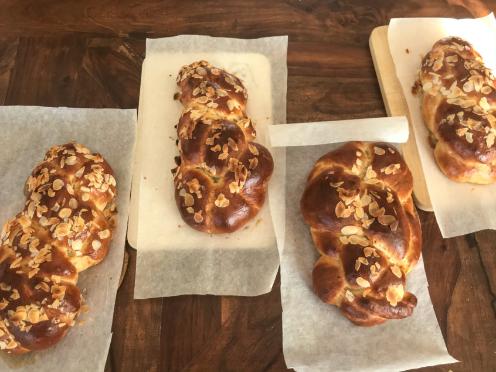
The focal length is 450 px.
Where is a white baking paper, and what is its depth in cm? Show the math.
Location: (158, 209)
Endpoints: (197, 293), (216, 38)
Apparent size = √((216 − 197)² + (293 − 38)²) = 256 px
Real size ≈ 36.5 cm
Depth = focal length × real size / apparent size = 450 × 36.5 / 256 = 64.2 cm
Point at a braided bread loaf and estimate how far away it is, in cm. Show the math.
Location: (362, 231)
Endpoints: (355, 142), (371, 324)
Apparent size = √((371 − 355)² + (324 − 142)²) = 183 px
Real size ≈ 23.8 cm
Depth = focal length × real size / apparent size = 450 × 23.8 / 183 = 58.5 cm
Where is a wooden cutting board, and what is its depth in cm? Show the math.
Location: (398, 110)
Endpoints: (374, 29), (427, 210)
Apparent size = √((427 − 374)² + (210 − 29)²) = 189 px
Real size ≈ 29.4 cm
Depth = focal length × real size / apparent size = 450 × 29.4 / 189 = 70.0 cm
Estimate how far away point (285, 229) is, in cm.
62.7
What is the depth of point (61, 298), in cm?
54.8
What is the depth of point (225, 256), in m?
0.610
